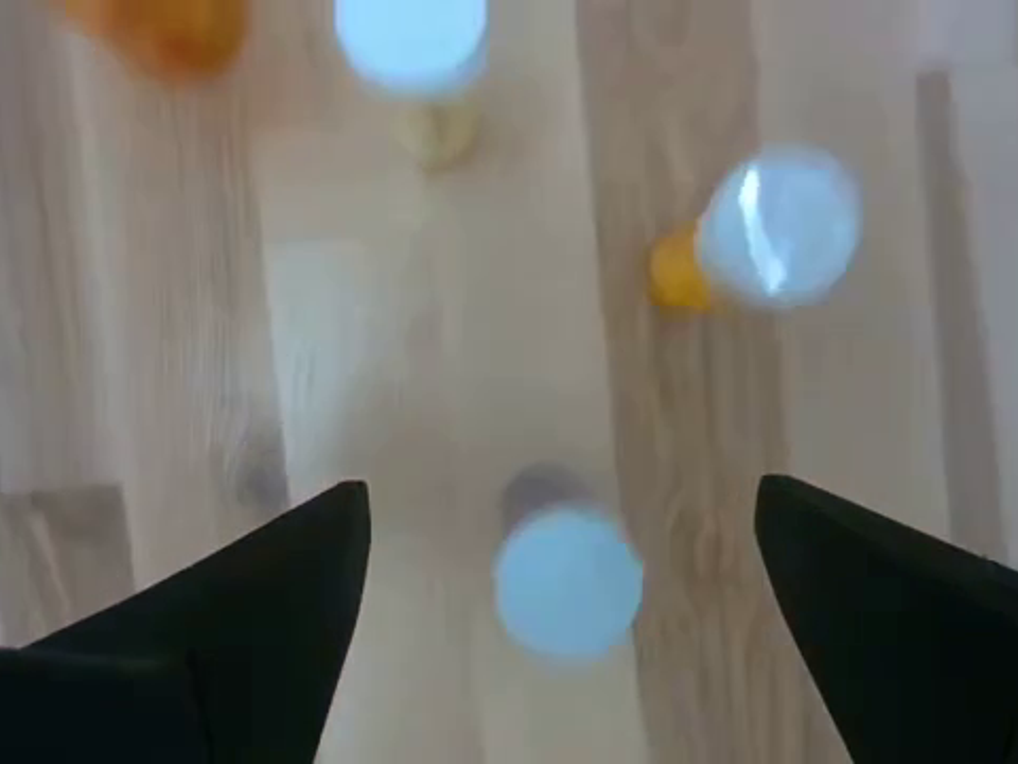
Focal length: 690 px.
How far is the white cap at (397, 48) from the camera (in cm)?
12.3
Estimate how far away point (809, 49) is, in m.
0.19
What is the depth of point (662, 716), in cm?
18.8
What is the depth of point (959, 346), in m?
0.19
